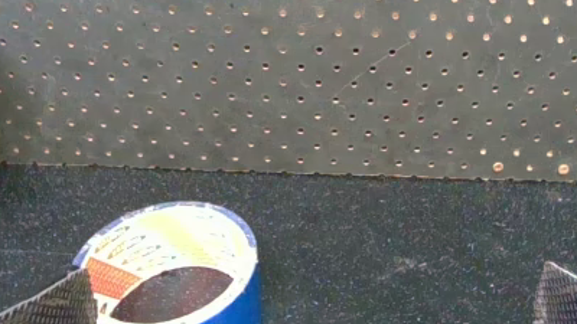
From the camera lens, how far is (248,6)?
320 millimetres

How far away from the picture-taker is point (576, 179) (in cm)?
36.2

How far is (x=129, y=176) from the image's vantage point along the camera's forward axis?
0.39 m

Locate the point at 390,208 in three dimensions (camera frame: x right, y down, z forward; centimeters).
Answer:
(7.5, 3.4, 34.8)

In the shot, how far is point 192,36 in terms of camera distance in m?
0.34

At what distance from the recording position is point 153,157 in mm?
390

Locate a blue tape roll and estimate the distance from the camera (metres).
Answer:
(170, 288), 0.295 metres

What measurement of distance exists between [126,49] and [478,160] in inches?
10.98

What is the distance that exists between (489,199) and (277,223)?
16.1 cm

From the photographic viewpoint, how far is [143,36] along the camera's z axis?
0.34 metres

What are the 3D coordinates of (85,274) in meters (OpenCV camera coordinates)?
(-0.041, 0.022, 0.099)

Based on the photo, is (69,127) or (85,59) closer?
(85,59)

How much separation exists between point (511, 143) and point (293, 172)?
0.560 feet

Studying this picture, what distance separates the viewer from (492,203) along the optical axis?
34.8 centimetres

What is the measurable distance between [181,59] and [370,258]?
193 mm

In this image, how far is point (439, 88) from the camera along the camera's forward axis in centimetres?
33.6

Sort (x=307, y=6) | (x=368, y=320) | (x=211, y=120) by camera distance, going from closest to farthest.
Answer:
1. (x=368, y=320)
2. (x=307, y=6)
3. (x=211, y=120)

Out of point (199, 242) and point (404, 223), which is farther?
point (404, 223)
